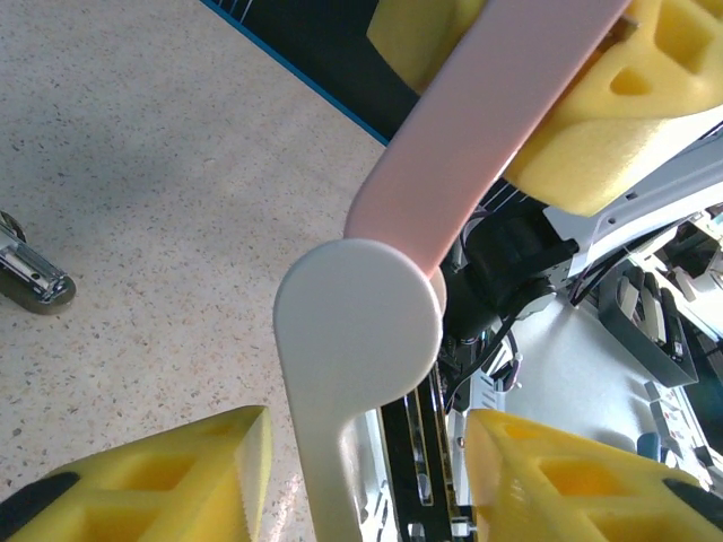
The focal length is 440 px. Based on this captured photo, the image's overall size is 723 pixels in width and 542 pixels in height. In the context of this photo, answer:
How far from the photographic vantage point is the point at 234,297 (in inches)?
13.15

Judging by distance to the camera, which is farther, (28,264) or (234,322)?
(234,322)

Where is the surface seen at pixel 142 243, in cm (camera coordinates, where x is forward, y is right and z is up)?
(31.5, -15.7, 1.9)

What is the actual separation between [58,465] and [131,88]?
0.334 m

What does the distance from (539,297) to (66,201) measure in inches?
14.39

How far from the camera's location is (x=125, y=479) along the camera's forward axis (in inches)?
2.61

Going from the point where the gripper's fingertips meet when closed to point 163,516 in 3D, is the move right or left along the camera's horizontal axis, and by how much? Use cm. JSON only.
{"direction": "left", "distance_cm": 2.6}

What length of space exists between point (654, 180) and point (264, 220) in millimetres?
334

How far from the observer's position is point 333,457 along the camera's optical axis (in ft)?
0.226

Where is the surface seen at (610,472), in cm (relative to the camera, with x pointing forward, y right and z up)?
(6.7, 3.8, -3.1)

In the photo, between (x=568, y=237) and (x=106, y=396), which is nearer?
(x=106, y=396)

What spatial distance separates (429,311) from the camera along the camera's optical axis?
0.209 ft

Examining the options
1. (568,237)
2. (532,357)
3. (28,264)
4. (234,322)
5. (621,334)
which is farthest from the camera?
(621,334)

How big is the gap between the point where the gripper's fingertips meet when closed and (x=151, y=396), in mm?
210

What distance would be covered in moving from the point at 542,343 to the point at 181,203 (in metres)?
0.466

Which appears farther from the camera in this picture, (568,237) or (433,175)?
(568,237)

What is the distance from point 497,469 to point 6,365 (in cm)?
25.6

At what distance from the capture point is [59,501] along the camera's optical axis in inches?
2.23

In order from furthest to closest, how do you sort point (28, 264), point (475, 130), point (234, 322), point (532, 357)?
point (532, 357) → point (234, 322) → point (28, 264) → point (475, 130)

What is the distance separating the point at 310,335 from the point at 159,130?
0.397m

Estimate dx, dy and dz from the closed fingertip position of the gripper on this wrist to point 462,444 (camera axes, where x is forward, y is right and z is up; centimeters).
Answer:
(27.9, 8.5, -11.4)

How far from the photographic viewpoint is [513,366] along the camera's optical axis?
1.579 feet

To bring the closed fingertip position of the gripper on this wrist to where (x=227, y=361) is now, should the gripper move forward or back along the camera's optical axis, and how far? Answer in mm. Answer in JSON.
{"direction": "forward", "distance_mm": 206}

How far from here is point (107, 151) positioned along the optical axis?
345 mm

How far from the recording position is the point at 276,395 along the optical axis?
0.999 ft

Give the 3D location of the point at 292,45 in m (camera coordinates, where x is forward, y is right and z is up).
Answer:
(0.642, -0.102, 0.330)

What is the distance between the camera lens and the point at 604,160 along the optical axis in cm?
7.1
